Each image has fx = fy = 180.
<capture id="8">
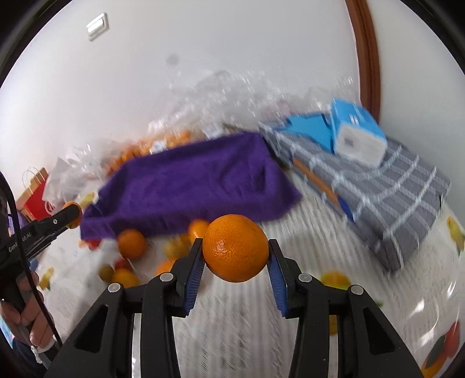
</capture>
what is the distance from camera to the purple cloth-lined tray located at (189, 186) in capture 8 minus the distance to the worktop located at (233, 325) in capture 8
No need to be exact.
~17 cm.
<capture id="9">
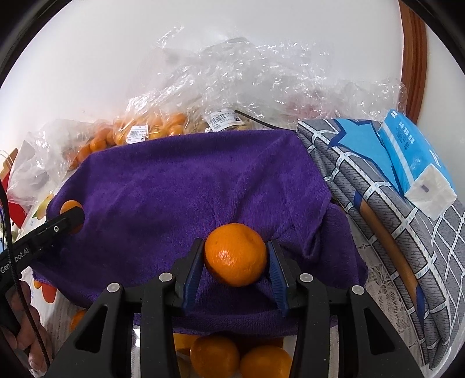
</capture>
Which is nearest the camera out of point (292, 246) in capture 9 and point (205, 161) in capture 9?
Point (292, 246) in capture 9.
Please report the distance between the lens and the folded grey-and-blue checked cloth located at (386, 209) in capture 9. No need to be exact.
~11 cm.
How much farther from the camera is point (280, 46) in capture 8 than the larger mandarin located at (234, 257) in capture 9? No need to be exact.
26 cm.
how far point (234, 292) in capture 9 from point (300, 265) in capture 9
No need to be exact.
~5 cm.
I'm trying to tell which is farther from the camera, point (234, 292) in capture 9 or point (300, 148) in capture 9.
Point (300, 148) in capture 9.
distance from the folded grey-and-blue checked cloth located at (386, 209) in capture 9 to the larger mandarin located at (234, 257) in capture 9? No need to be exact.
~13 cm.
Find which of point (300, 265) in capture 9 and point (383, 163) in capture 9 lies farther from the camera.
Point (383, 163) in capture 9.
